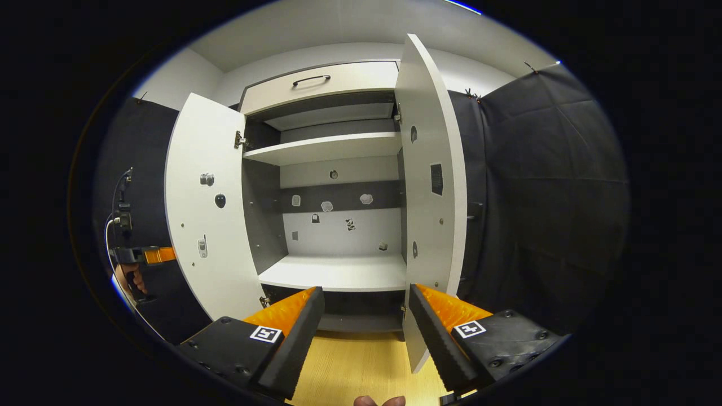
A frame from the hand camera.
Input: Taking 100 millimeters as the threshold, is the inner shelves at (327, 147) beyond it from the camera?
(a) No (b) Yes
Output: (b)
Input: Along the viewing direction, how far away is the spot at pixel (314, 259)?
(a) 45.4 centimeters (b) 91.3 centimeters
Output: (a)
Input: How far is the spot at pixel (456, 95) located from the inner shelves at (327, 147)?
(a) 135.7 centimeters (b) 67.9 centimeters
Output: (b)
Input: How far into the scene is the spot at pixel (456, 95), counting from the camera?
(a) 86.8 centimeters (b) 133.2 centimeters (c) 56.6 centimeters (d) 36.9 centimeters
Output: (c)
